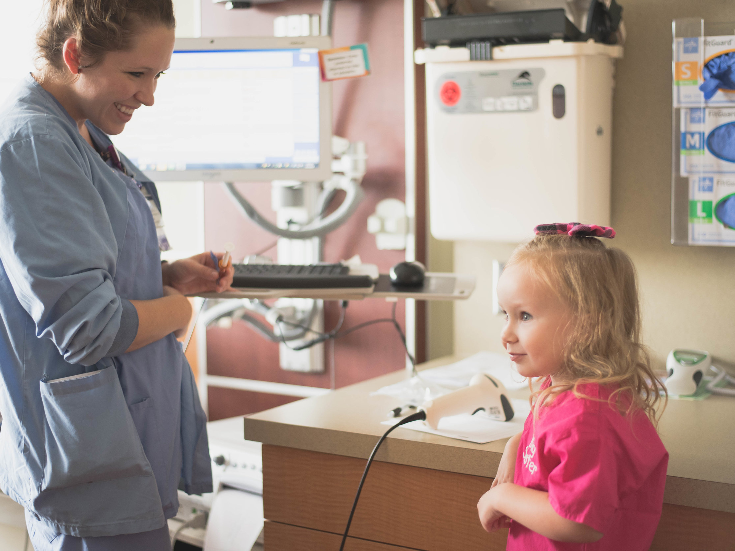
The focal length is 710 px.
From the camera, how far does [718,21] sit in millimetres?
1397

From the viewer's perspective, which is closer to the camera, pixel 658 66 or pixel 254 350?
pixel 658 66

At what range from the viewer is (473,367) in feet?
5.01

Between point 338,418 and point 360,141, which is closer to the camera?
point 338,418

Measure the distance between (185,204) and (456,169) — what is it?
86 centimetres

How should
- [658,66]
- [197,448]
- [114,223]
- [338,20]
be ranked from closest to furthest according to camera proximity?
1. [114,223]
2. [197,448]
3. [658,66]
4. [338,20]

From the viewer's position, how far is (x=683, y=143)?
1.41 metres

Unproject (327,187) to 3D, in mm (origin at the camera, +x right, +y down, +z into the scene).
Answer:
(-100, -220, 1772)

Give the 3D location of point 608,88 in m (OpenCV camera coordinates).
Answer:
(0.50, -0.38, 1.46)

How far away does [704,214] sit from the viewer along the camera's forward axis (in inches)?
55.4

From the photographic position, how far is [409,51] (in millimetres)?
1661

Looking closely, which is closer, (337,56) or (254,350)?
(337,56)

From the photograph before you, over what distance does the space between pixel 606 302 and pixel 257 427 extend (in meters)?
0.62

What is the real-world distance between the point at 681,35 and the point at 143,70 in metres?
1.03

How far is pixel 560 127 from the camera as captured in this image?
1.40m

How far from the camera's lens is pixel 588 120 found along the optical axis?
1.40m

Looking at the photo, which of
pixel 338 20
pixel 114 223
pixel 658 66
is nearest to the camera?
pixel 114 223

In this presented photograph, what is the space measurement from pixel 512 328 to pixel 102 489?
1.87 feet

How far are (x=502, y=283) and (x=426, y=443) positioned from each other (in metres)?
0.32

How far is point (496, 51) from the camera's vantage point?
1.43m

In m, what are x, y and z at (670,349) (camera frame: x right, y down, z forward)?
(0.64, 0.16, 1.50)

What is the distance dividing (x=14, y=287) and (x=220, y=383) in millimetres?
1175

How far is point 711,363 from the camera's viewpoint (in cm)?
146
